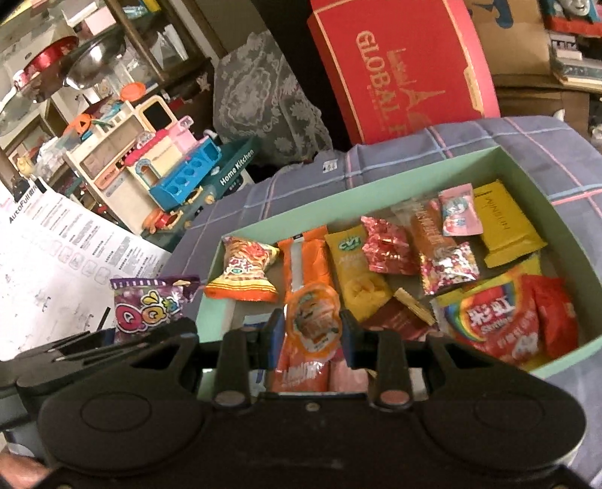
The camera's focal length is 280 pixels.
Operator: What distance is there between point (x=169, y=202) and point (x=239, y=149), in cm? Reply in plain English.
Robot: Just about 31.4 centimetres.
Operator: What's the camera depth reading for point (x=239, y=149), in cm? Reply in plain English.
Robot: It's roughly 92.0 centimetres from the lens.
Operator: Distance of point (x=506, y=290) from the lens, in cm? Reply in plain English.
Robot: Its depth is about 17.9 centimetres.
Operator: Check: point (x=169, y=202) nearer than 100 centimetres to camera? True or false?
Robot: True.
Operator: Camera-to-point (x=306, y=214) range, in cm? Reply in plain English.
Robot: Around 33.5 centimetres.
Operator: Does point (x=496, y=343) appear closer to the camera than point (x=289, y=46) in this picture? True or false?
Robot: True.
